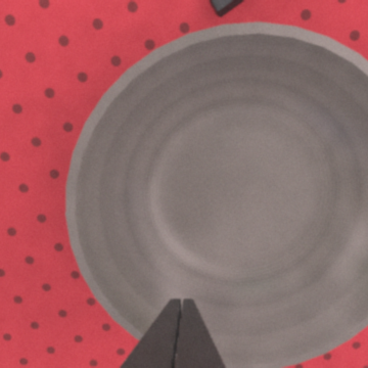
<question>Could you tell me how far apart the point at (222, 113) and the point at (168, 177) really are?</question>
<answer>Approximately 3.1cm.</answer>
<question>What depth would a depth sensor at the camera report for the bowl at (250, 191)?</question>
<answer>Approximately 14.7cm.</answer>
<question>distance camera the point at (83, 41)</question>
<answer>Approximately 14.0cm.</answer>
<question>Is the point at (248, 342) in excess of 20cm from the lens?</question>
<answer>No.</answer>
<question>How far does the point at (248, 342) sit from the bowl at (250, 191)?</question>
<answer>Approximately 5.5cm.</answer>
